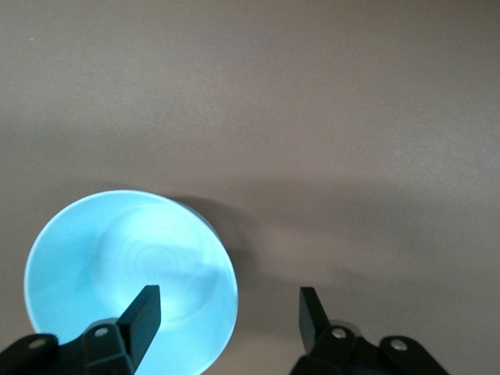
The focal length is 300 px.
Question: Is the blue bowl located at (125,274) leftwards compared to the claw? Return a boolean.
Answer: True

Question: how much further does the gripper need to advance to be level with the blue bowl located at (125,274)
Roughly is fine.
Answer: 4 cm

